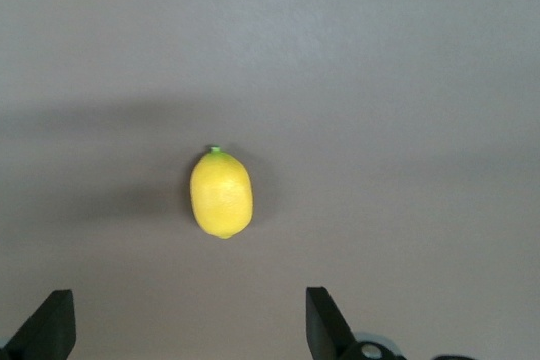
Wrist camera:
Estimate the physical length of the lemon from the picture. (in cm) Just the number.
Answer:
9.4
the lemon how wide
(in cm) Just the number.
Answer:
5.8
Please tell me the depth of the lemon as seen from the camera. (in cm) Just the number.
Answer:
37.8
